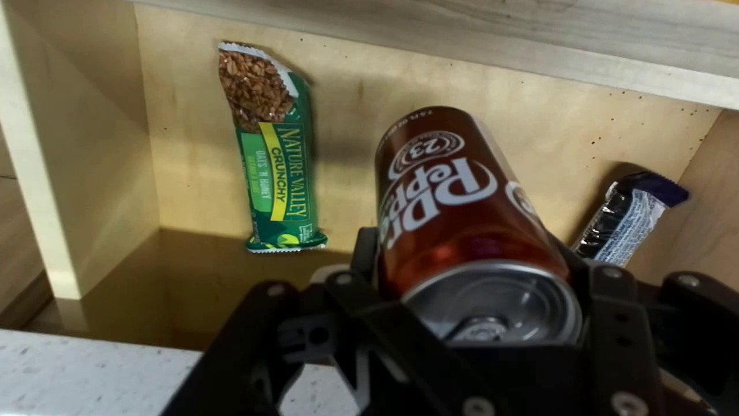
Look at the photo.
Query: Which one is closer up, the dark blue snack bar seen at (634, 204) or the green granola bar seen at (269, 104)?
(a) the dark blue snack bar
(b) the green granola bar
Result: b
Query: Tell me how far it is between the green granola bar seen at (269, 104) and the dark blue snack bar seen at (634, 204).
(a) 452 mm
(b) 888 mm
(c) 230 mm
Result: c
